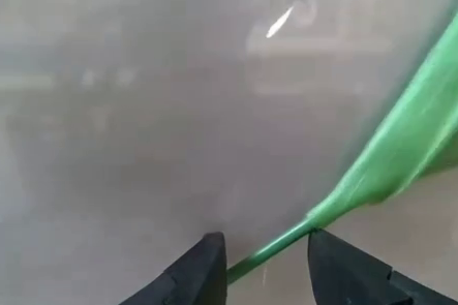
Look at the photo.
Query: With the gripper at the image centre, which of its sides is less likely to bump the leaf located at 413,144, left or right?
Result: left
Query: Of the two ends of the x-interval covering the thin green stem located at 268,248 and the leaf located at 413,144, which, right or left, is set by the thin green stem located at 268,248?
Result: left
